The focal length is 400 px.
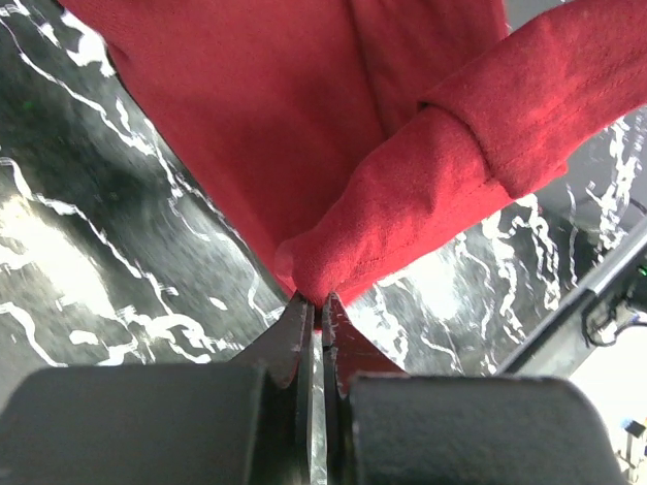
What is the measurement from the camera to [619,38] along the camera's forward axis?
158 millimetres

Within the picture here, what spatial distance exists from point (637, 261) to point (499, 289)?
0.876 feet

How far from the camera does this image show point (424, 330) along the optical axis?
1.127 feet

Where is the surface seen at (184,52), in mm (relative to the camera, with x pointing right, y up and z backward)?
(-60, 81, -172)

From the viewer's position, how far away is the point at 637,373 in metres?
0.70

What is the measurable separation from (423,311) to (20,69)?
29.5 cm

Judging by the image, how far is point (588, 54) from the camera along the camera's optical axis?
6.15 inches

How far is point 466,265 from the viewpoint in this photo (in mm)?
342

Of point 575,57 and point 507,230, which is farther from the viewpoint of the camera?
point 507,230

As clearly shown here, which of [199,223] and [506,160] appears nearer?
[506,160]

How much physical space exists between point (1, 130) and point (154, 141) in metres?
0.06

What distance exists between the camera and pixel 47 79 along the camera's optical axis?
16.0 cm

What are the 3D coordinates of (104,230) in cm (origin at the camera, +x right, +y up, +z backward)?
(-10.4, 0.6, -18.9)

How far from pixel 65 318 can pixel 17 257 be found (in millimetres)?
37

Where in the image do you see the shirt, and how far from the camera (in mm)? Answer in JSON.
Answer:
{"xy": [302, 130], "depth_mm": 213}

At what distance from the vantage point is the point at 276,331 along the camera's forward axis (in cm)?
10.1

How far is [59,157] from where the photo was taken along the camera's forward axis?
17.0 centimetres

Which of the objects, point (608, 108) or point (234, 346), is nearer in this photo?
point (608, 108)
